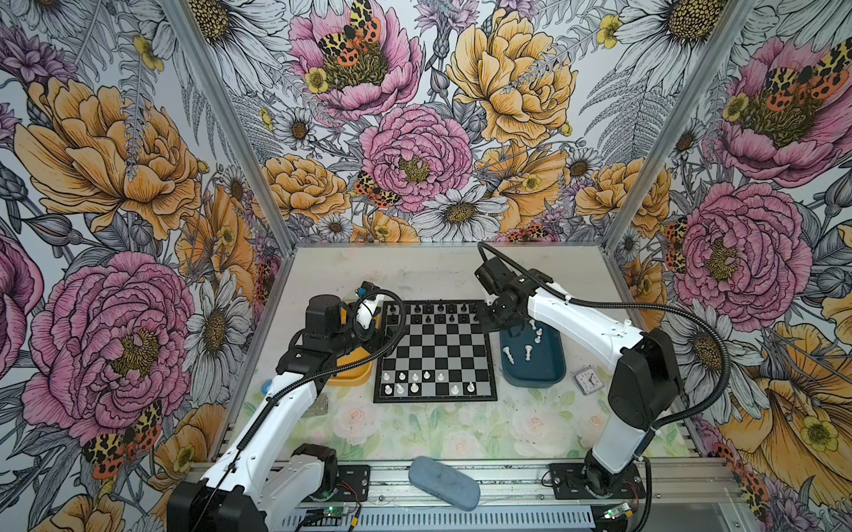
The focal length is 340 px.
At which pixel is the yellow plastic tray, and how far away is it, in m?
(356, 376), 0.855 m
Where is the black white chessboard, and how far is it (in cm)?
(444, 354), 94.0 cm
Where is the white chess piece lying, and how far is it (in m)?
(506, 348), 0.953 m
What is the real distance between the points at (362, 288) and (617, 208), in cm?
94.6
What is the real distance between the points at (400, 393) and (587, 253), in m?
0.83
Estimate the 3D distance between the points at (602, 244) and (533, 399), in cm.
69.8
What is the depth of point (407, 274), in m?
1.15
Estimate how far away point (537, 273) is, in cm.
63.4
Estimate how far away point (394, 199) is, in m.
1.13
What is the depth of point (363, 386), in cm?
90.0
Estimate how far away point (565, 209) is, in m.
1.16
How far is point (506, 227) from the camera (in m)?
1.23
